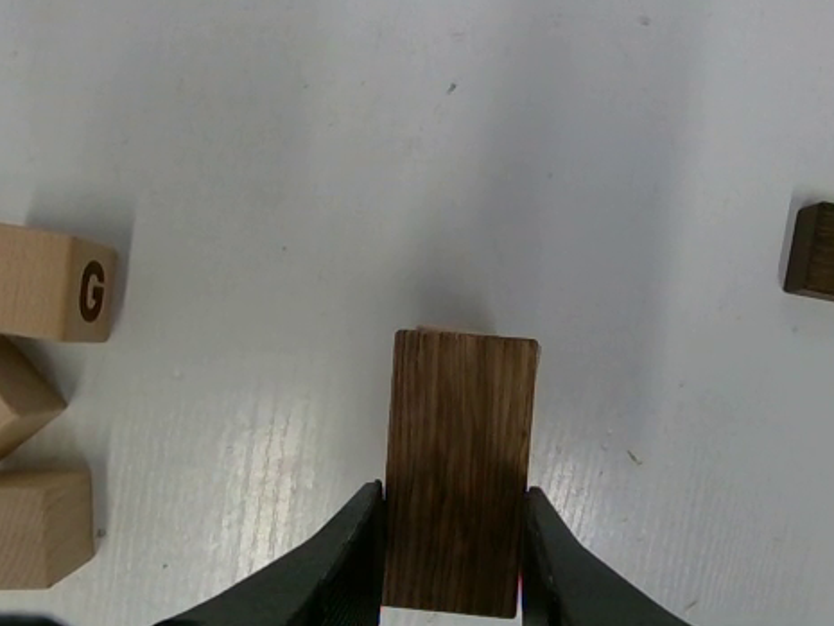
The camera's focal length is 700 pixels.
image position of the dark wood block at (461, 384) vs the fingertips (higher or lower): higher
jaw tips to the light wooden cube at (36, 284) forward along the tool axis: 6.6 centimeters
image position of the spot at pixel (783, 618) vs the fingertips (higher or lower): lower
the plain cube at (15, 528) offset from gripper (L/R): 12.6 centimeters left
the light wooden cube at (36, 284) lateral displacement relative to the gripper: 11.7 centimeters left
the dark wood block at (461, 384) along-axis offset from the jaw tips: 1.7 centimeters
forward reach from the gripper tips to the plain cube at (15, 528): 1.7 centimeters
